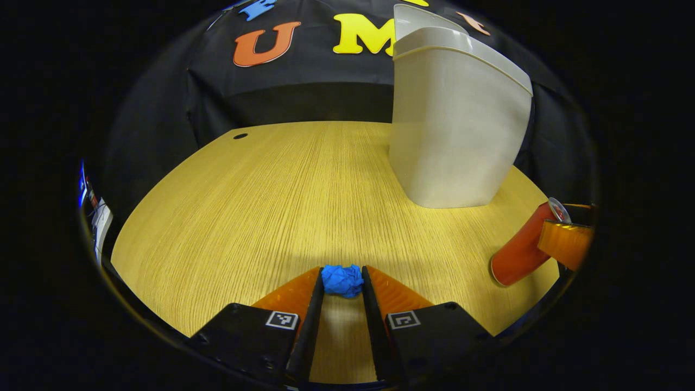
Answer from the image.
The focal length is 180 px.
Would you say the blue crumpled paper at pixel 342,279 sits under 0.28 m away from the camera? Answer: Yep.
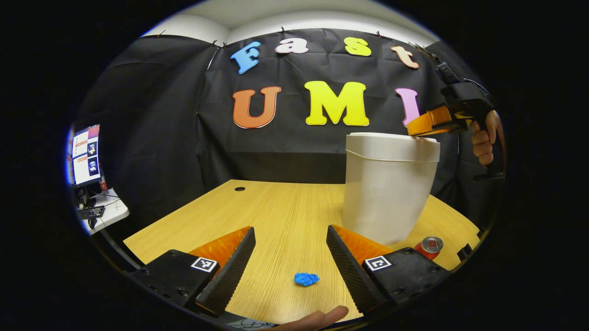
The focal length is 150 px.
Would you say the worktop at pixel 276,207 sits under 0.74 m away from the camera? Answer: Yep.
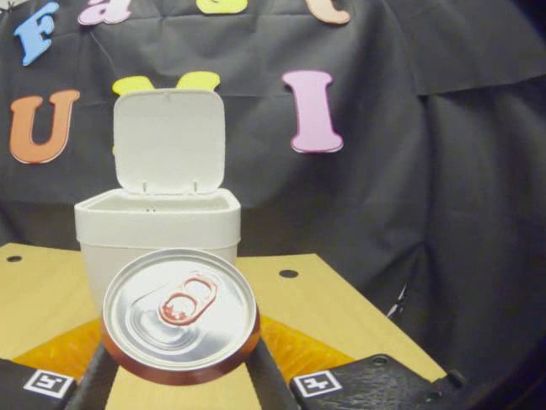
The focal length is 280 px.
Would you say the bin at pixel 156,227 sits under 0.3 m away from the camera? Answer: Yep.
